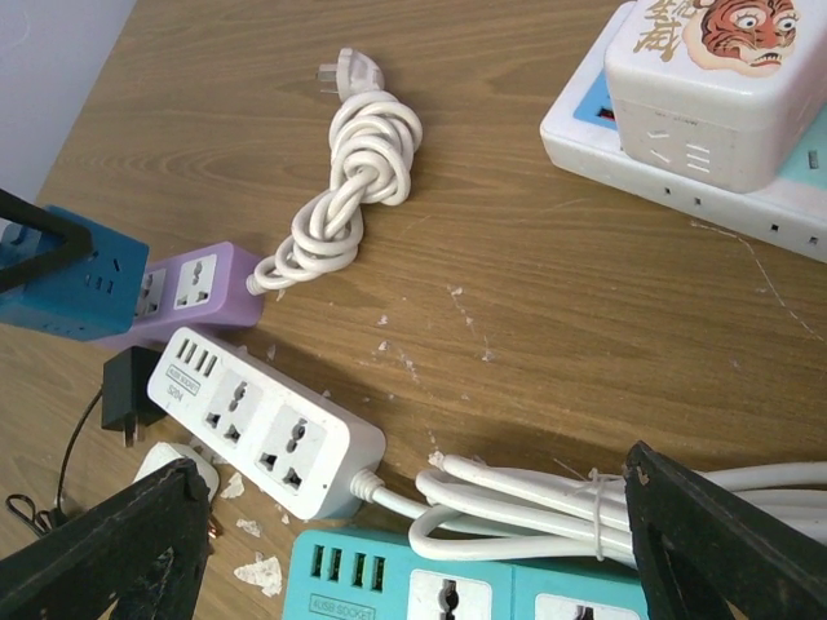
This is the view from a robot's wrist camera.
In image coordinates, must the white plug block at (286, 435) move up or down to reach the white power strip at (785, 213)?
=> Up
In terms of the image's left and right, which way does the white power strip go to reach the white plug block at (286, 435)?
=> Left
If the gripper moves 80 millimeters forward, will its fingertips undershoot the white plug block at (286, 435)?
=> Yes
